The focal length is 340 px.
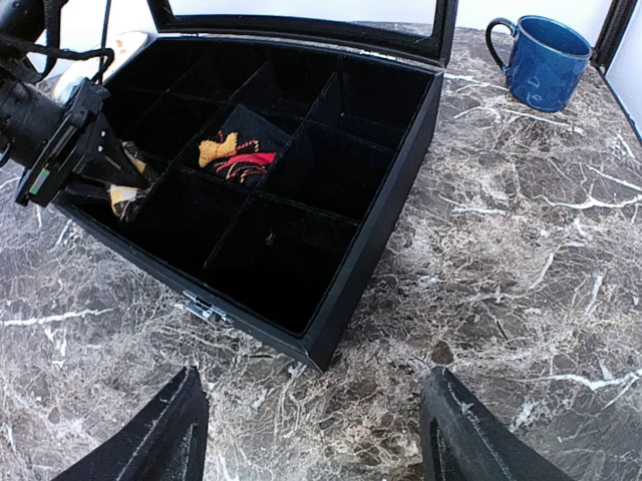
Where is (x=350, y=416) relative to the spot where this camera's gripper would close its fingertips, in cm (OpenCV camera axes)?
(2.6, 6.6, 11.3)

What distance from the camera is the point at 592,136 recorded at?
292mm

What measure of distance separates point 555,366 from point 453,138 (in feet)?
0.74

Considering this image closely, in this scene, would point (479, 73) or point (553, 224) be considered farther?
point (479, 73)

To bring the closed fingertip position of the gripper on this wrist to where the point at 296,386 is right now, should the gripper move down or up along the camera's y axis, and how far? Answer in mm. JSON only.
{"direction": "down", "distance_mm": 49}

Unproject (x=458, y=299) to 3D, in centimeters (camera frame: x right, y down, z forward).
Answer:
(10.9, 4.4, 23.5)

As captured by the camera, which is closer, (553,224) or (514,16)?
(553,224)

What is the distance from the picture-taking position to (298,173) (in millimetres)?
277

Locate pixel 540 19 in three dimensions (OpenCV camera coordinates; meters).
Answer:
(0.264, -0.253, 0.278)

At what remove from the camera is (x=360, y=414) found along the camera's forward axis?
0.676 feet

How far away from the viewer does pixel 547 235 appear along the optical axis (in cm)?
24.7

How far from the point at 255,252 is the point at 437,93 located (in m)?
0.19

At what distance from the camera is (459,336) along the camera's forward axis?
0.728ft

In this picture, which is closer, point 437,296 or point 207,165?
point 437,296

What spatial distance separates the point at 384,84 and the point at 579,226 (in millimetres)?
220

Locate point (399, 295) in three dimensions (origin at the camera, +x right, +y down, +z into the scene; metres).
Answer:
(0.064, 0.041, 0.243)

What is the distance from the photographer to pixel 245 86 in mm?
302

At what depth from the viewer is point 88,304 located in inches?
10.74

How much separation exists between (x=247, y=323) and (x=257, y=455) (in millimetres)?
107

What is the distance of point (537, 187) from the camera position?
10.64 inches

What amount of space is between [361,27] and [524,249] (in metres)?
0.24

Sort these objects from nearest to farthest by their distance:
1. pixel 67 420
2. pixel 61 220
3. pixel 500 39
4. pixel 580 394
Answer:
pixel 580 394
pixel 67 420
pixel 61 220
pixel 500 39

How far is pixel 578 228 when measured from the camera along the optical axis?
0.24 m

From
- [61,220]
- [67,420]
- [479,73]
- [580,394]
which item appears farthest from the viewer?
[479,73]

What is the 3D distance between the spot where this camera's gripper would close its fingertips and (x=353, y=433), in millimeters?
134

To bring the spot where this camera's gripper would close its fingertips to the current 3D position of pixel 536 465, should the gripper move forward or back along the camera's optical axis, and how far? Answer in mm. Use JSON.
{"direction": "back", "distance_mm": 46}

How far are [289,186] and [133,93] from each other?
24.1 centimetres
